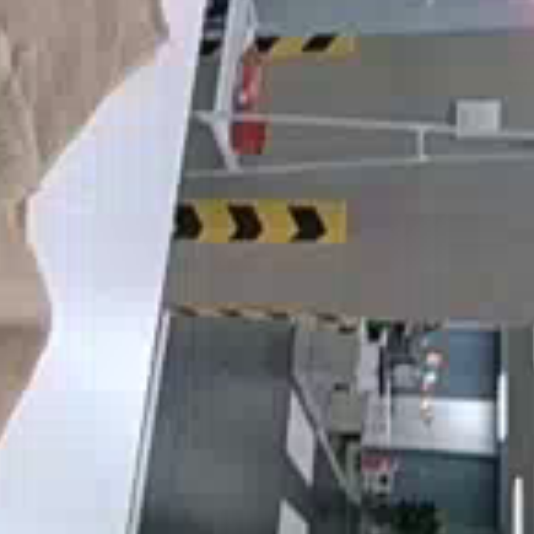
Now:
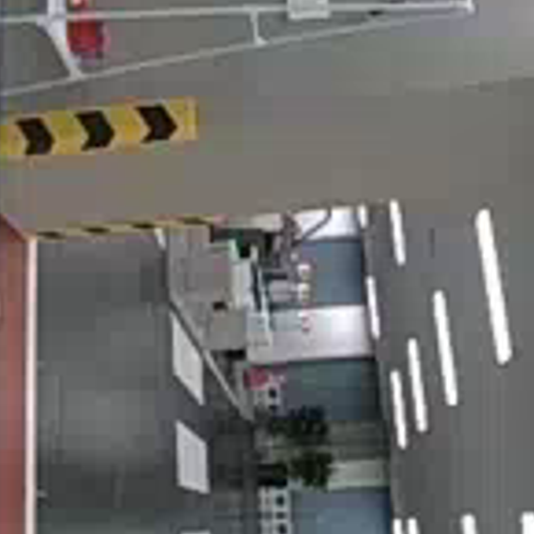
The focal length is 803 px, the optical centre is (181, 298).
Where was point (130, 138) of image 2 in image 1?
[278, 235]
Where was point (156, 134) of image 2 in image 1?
[305, 234]
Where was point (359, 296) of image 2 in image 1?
[488, 392]
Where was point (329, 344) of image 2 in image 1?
[450, 438]
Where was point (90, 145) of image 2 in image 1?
[237, 237]
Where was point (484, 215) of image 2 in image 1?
out of view
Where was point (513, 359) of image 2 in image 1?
out of view
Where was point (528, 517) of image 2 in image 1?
out of view
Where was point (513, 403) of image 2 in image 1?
out of view
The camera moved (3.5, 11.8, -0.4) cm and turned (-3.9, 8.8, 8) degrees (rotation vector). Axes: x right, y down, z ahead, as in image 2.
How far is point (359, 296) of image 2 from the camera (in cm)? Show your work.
Same point in image 1: (488, 392)
Lens distortion: small
Corrected for the turn = (488, 392) rotated by (3.9, -8.8, -8) degrees = (359, 301)
Shift in y = 301 - 296 = 5 px, too small to triangulate
Depth: about 1406.6 cm
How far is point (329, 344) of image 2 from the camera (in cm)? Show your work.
Same point in image 1: (450, 438)
Lens distortion: small
Corrected for the turn = (450, 438) rotated by (3.9, -8.8, -8) degrees = (329, 349)
Shift in y = 349 - 344 = 5 px, too small to triangulate
Depth: about 1424.3 cm
